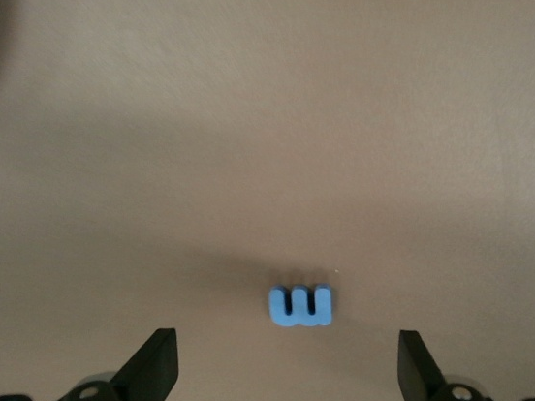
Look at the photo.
(1) Check whether the blue letter at (299, 306) sits less than 5 inches away from the jaw tips.
Solution: yes
